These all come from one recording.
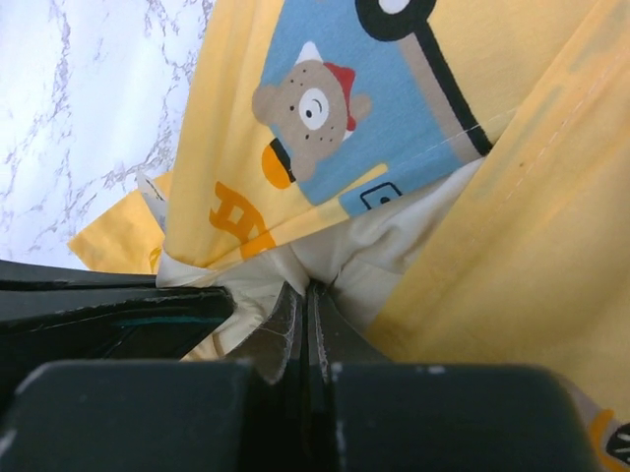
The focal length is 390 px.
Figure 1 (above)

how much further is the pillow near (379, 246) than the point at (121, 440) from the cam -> Roughly 8.2 centimetres.
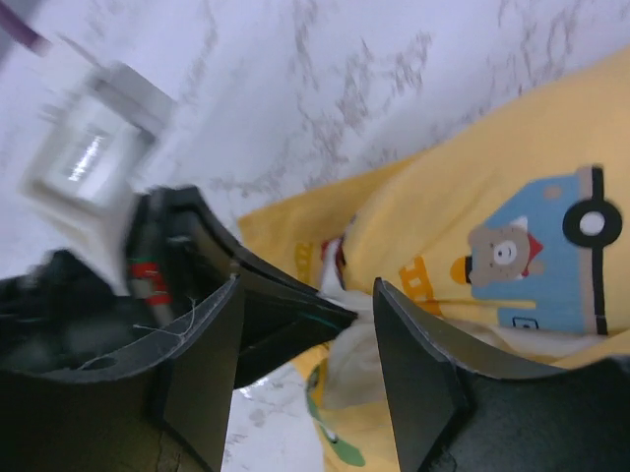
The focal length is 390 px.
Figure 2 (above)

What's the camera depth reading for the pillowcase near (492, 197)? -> Roughly 19.4 centimetres.
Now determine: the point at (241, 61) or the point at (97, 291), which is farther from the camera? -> The point at (241, 61).
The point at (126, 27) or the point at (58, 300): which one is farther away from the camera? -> The point at (126, 27).
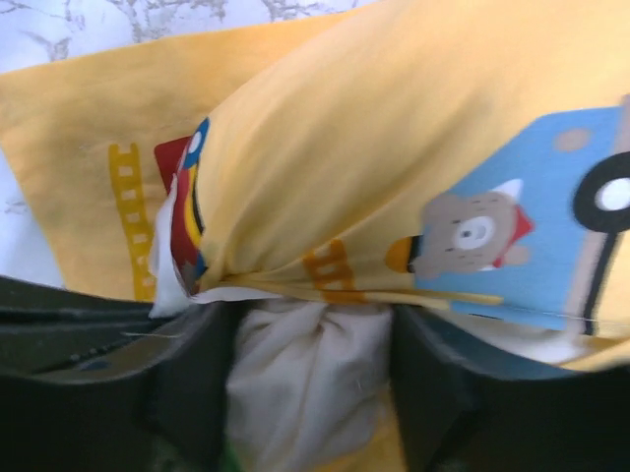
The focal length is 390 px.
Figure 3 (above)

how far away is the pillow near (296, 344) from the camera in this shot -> Roughly 11.7 centimetres.
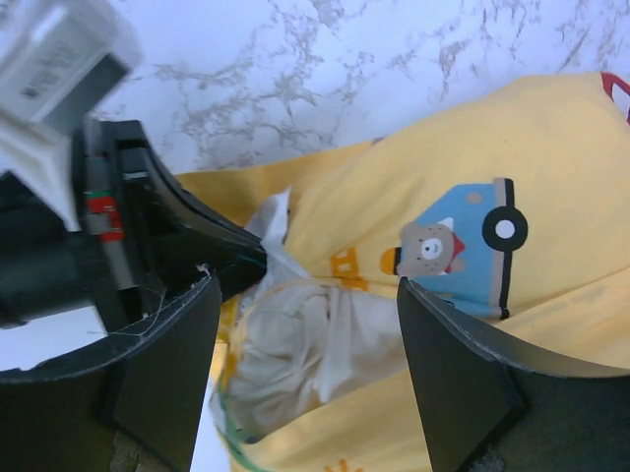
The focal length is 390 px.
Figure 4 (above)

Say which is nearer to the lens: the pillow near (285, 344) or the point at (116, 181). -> The point at (116, 181).
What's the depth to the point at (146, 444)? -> Roughly 8.4 centimetres.
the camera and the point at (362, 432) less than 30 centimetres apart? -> Yes.
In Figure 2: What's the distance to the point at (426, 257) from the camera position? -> Roughly 20.3 centimetres.
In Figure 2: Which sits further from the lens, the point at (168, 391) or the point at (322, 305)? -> The point at (322, 305).
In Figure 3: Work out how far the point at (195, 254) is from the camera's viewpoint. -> Roughly 11.9 centimetres.
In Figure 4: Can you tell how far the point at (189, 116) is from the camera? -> Roughly 27.9 centimetres.
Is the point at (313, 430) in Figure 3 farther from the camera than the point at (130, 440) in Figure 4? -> Yes.
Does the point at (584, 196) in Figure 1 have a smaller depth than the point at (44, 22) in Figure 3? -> Yes.
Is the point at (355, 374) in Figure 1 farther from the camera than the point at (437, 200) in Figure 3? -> No.
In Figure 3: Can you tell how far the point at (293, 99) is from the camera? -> Roughly 9.9 centimetres.
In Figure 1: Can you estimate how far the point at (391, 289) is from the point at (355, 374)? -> Roughly 8.6 centimetres.
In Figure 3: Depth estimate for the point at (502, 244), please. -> Roughly 9.8 centimetres.
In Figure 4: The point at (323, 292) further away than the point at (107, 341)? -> Yes.
